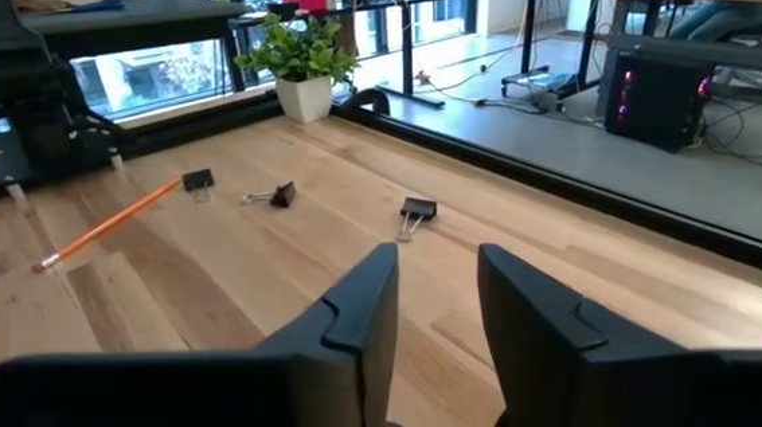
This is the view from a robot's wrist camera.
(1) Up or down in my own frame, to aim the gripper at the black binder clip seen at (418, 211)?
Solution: down
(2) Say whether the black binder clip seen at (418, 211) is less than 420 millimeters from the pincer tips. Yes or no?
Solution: yes
